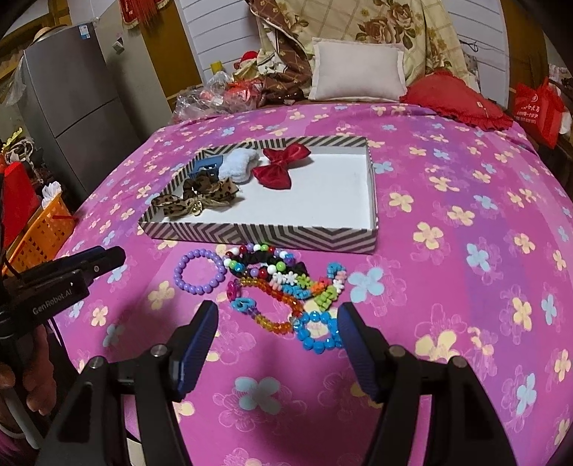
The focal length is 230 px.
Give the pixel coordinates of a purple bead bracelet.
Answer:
[198,271]

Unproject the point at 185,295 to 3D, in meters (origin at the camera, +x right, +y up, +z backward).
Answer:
(-0.115, -0.070, -0.235)

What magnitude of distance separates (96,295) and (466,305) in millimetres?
488

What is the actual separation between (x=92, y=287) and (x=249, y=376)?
316 millimetres

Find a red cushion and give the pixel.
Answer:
[459, 101]

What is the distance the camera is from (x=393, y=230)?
9.68 inches

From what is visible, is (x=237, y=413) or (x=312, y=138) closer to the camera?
(x=237, y=413)

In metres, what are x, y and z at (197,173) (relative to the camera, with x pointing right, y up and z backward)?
(-0.159, 0.109, -0.380)

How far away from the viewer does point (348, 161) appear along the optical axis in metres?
0.362

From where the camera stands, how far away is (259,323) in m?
0.197

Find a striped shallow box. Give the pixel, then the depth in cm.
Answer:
(263,235), 24.5 cm

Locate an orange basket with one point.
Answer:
(43, 229)

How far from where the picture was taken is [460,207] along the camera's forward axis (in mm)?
249

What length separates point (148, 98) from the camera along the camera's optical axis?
4.168ft

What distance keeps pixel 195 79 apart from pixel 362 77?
3.264ft

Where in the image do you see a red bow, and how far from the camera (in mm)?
[280, 163], 361 mm

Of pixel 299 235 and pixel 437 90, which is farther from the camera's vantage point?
pixel 437 90

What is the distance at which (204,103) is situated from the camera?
0.891 metres

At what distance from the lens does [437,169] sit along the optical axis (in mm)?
316

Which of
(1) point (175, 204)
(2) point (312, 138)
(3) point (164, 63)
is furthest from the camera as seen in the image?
(3) point (164, 63)

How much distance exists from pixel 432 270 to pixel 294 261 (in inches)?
5.82

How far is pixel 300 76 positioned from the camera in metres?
0.807
